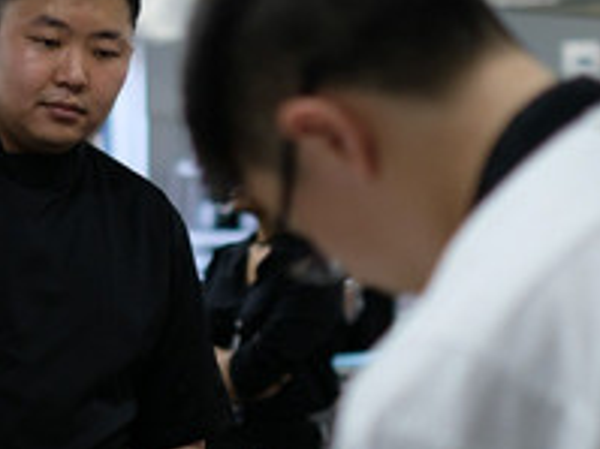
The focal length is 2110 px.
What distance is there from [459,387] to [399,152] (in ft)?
0.74

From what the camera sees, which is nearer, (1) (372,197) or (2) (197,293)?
(1) (372,197)

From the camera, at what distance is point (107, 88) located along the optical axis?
2.84 meters

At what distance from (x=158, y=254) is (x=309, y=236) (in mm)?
1593

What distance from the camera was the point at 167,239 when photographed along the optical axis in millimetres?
2958

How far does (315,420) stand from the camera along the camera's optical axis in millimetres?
5980

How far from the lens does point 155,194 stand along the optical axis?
3006 mm

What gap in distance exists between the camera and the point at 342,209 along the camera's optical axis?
1.31m

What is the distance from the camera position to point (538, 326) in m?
1.11

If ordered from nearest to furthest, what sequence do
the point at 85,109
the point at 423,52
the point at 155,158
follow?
the point at 423,52 → the point at 85,109 → the point at 155,158

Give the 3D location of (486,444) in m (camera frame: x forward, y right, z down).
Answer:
(1.10, 0.10, 0.11)

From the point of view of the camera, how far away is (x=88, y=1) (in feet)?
9.18

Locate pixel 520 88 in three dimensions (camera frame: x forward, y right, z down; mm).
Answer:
(1319, 134, -83)

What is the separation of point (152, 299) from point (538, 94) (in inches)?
63.7

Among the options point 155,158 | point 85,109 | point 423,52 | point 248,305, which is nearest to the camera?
point 423,52

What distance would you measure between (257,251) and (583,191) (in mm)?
4652

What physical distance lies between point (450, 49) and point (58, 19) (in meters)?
1.56

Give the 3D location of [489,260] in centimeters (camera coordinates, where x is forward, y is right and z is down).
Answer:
(114, 10, 2)

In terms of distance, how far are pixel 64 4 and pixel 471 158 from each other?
156 cm

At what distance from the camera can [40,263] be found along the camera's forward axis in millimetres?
2812

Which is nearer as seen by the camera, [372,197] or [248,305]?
[372,197]

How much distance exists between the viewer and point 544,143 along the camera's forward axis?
1.33 metres
